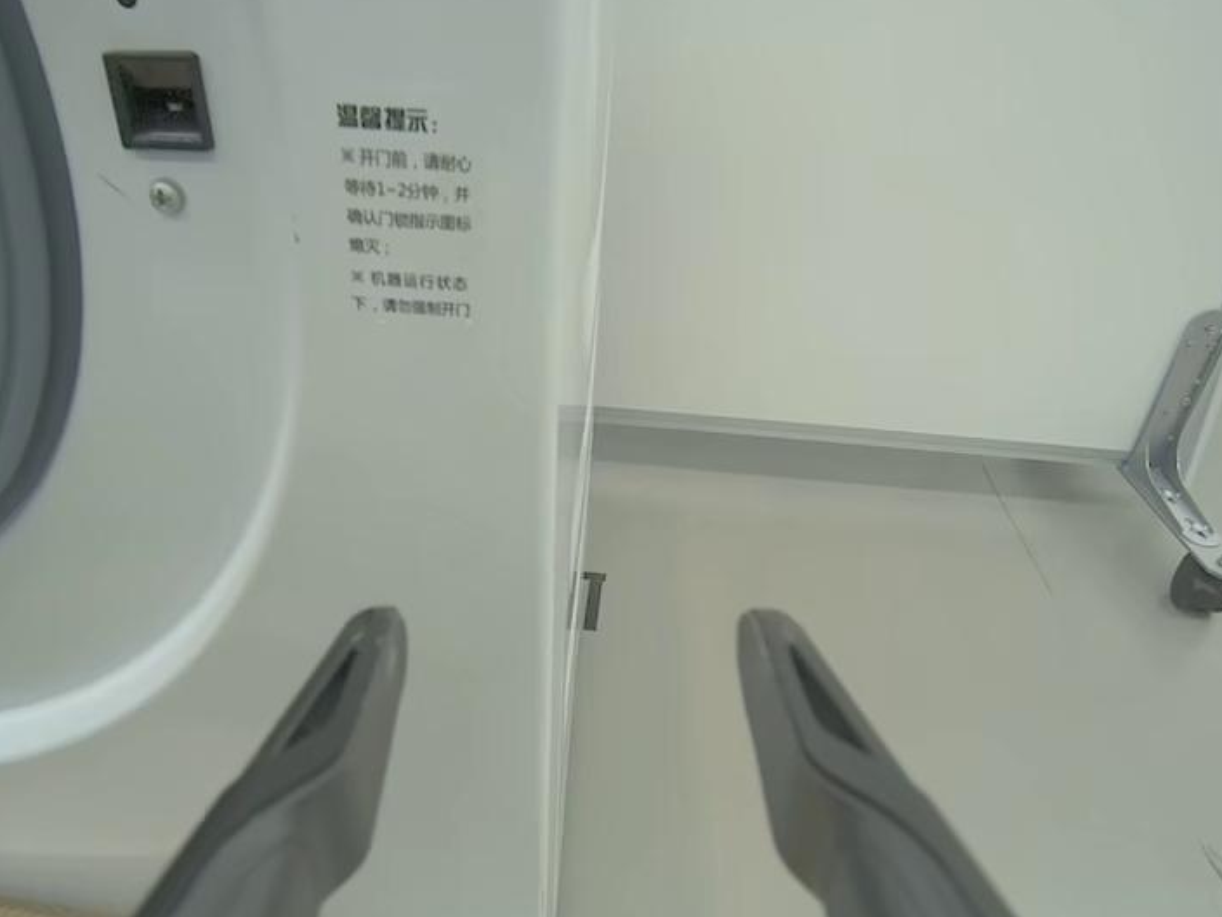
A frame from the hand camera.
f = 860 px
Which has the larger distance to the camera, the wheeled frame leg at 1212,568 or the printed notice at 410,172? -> The wheeled frame leg.
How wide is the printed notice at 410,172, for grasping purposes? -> 3.1 centimeters.
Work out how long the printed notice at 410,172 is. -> 4.5 centimeters.
